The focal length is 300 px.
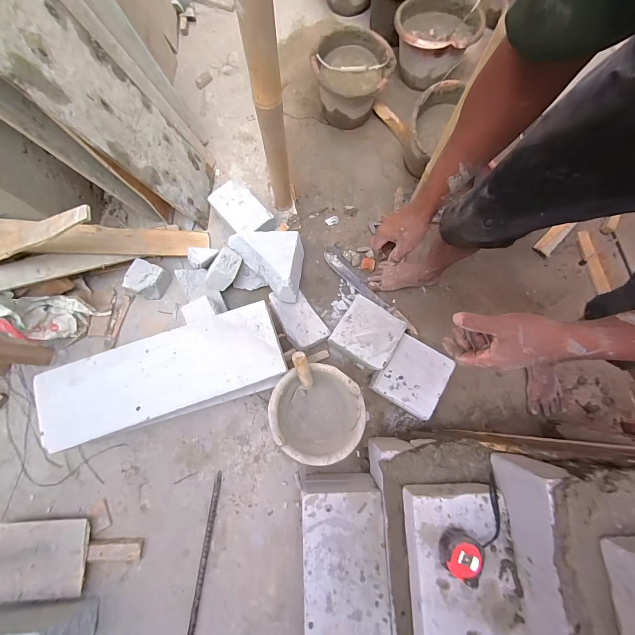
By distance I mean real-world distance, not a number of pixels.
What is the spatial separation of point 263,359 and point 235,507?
50.5cm

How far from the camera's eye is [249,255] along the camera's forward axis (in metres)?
0.968

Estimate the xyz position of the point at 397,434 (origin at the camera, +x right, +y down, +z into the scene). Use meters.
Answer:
(0.253, 0.370, 0.957)

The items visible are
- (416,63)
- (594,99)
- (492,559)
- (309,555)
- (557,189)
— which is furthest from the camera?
(416,63)

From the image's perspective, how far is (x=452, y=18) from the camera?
1155 millimetres

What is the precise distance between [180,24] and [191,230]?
3.280 ft

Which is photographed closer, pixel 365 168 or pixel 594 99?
pixel 594 99

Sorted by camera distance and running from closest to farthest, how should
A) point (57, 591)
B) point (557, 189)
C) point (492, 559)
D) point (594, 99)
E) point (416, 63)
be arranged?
point (594, 99), point (557, 189), point (492, 559), point (57, 591), point (416, 63)

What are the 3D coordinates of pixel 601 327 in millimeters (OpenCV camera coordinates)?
(326, 11, 347)

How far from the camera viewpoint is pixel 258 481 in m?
0.939

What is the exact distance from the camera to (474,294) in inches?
44.00

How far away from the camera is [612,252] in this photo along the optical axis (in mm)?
1096

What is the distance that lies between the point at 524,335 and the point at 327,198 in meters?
0.932

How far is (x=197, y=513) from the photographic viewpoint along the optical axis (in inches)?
36.13

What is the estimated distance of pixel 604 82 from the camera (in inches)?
15.91

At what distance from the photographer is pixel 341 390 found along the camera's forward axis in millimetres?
893

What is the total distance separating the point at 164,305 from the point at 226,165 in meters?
0.595

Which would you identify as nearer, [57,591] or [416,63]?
[57,591]

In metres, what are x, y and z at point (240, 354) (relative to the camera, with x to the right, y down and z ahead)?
(-0.199, 0.095, 0.783)

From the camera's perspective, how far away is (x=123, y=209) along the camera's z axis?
115.7 cm

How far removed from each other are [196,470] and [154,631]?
0.439 metres

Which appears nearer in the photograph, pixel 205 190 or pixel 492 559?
pixel 492 559

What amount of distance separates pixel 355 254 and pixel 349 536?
84.5cm
